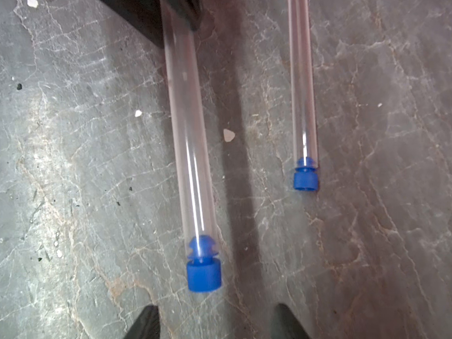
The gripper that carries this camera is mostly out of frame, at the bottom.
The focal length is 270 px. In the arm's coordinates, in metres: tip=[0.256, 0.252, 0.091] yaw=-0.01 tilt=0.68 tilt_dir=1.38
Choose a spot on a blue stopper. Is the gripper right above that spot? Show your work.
Blue stopper: pixel (204, 267)
Going straight down, the gripper lands at: (195, 284)
Gap right in the picture ≈ -0.002 m
Gap up in the picture ≈ 0.017 m
Picture right, in the arm's axes = (cos(yaw), sin(yaw)) = (cos(-0.01), sin(-0.01)) = (1.000, -0.010)
Picture up, in the arm's axes = (-sin(yaw), cos(yaw)) = (0.010, 1.000)
Move = gap right × picture right + gap up × picture up = -0.002 × (1.000, -0.010) + 0.017 × (0.010, 1.000) = (-0.002, 0.017) m
New position = tip + move = (0.256, 0.252) + (-0.002, 0.017) = (0.254, 0.269) m
Length of the move = √((-0.002)² + 0.017²) = 0.017 m
Lined up (within 0.02 m)? 0.017 < 0.02, so yes
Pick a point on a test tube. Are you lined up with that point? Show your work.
Test tube: pixel (302, 82)
Going straight down, the gripper lands at: (195, 284)
Gap right in the picture ≈ 0.075 m
Gap up in the picture ≈ 0.132 m
Picture right, in the arm's axes = (cos(yaw), sin(yaw)) = (cos(-0.01), sin(-0.01)) = (1.000, -0.010)
Picture up, in the arm's axes = (-sin(yaw), cos(yaw)) = (0.010, 1.000)
Move = gap right × picture right + gap up × picture up = 0.075 × (1.000, -0.010) + 0.132 × (0.010, 1.000) = (0.076, 0.131) m
New position = tip + move = (0.256, 0.252) + (0.076, 0.131) = (0.332, 0.383) m
Length of the move = √(0.076² + 0.131²) = 0.151 m
Lined up (within 0.02 m)? 0.151 ≥ 0.02, so no
